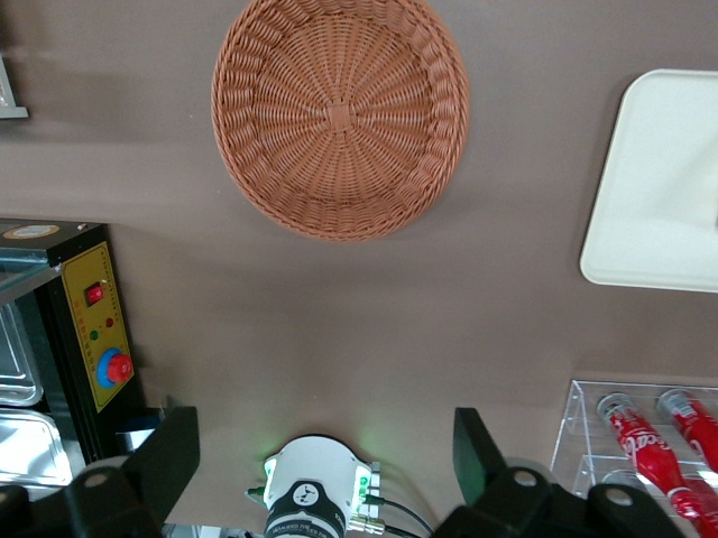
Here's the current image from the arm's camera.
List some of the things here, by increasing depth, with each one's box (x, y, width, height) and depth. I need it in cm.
1. round wicker basket: [212, 0, 257, 241], 53.4 cm
2. white rectangular tray: [581, 69, 137, 224], 56.1 cm
3. red soda bottle: [597, 393, 103, 126], 56.1 cm
4. black and yellow machine: [0, 219, 147, 271], 57.3 cm
5. red soda bottle: [656, 389, 62, 83], 61.0 cm
6. clear acrylic box: [551, 380, 167, 157], 71.3 cm

